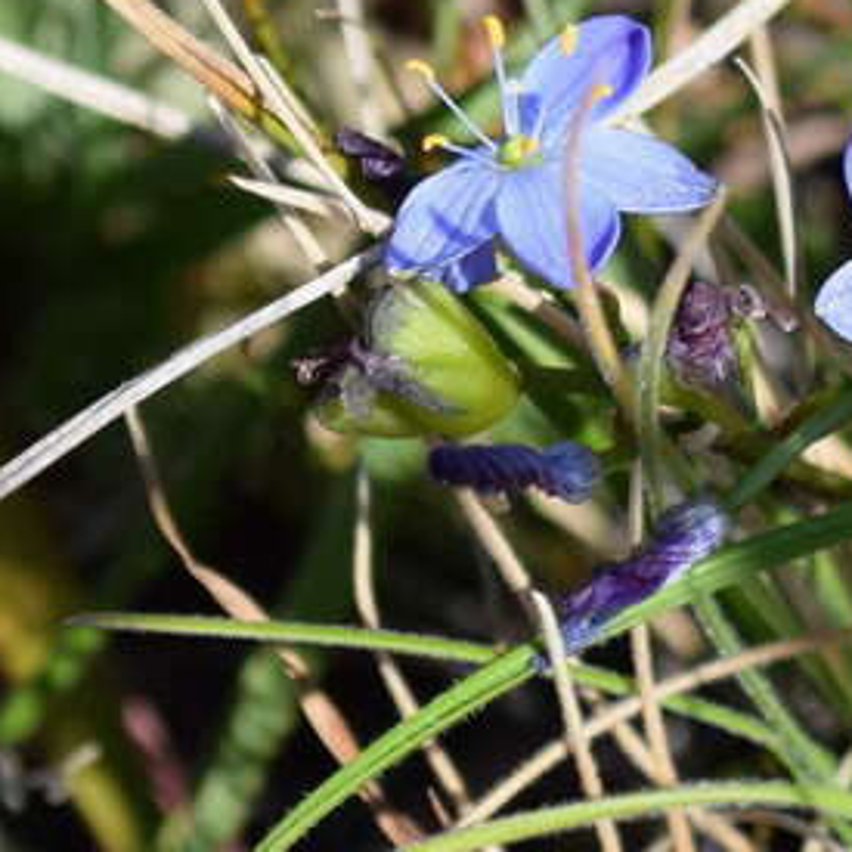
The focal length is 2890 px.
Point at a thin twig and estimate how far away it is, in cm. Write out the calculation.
Pixel: (388, 658)
Opposite edges: (357, 472), (456, 816)
Size in the image = √((456 − 357)² + (816 − 472)²) = 358 px
True size ≈ 2.0 cm
Depth = focal length × true size / size in the image = 2890 × 2.0 / 358 = 16.1 cm
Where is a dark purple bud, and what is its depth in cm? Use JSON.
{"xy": [642, 571], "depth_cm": 13.8}
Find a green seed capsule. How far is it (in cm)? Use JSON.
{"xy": [419, 370], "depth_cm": 14.0}
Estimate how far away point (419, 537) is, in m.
0.204
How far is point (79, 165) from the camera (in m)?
0.211
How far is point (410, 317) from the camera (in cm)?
14.0
